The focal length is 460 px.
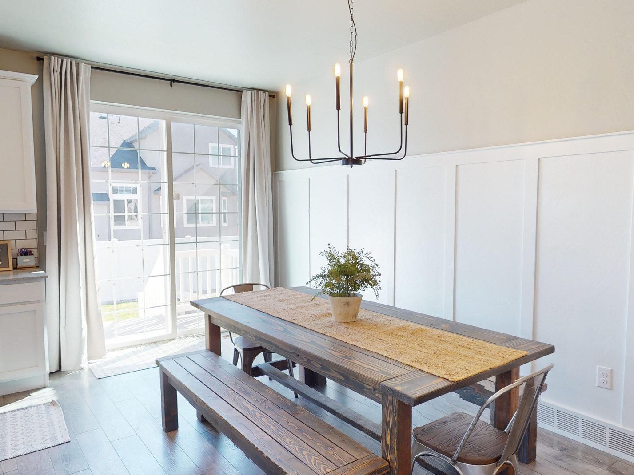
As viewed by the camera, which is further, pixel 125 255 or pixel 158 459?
pixel 125 255

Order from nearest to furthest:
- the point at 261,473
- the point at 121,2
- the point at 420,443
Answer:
the point at 420,443 < the point at 261,473 < the point at 121,2

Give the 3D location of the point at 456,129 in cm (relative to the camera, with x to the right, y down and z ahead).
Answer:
(103, -79, 332)

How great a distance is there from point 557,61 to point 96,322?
4.16 m

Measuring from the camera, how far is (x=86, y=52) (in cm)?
387

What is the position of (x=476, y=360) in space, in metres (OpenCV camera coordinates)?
(0.68, 0.52, 1.91)

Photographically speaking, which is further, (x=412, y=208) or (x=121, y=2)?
(x=412, y=208)

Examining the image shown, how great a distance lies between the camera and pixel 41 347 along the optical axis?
360 cm

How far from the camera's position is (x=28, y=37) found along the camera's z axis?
3528 mm

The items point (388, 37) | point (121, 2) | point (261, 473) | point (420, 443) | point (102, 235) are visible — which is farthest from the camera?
point (102, 235)

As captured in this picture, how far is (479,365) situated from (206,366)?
64.5 inches

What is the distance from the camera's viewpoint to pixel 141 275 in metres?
4.64

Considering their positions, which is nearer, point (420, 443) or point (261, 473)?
point (420, 443)

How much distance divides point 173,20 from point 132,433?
2740mm

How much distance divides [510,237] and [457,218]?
16.4 inches

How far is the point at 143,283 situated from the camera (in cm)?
465

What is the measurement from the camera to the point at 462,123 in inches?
129

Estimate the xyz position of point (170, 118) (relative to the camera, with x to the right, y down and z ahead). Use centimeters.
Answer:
(-148, -121, 470)

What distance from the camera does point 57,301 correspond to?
3997 mm

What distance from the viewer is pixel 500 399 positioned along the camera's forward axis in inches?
87.3

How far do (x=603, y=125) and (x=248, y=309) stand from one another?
238 cm

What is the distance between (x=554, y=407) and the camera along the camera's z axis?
2828mm

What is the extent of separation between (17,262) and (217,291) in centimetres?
189
